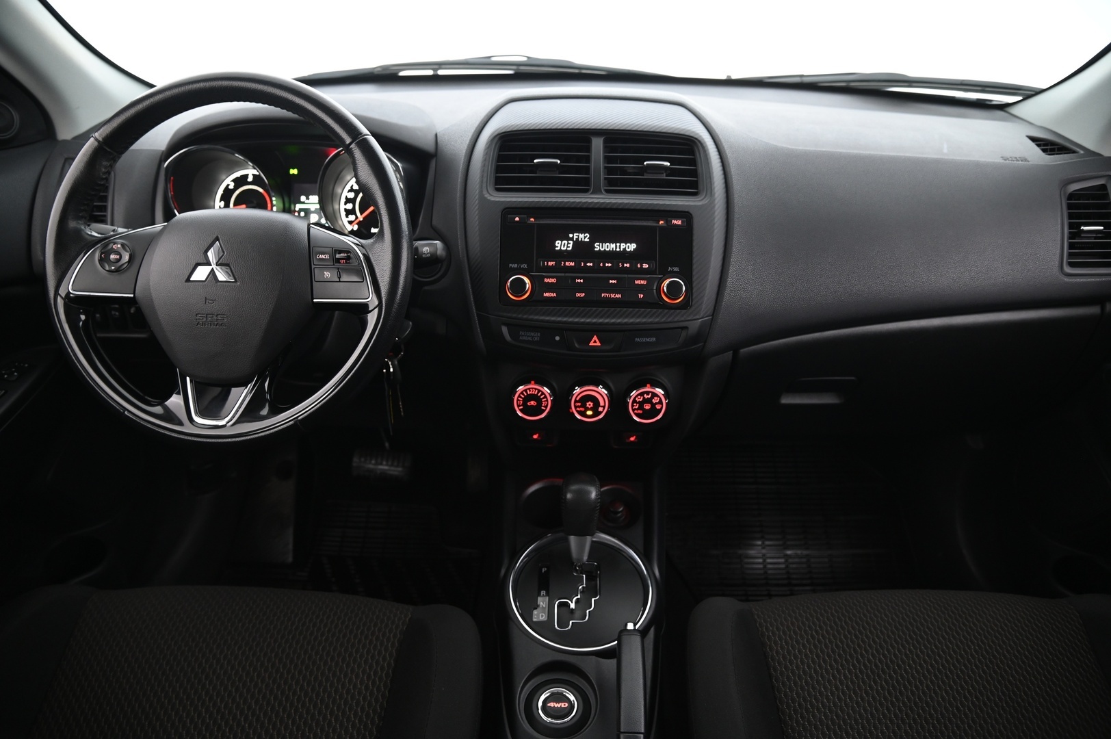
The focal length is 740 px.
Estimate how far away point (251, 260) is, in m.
0.700
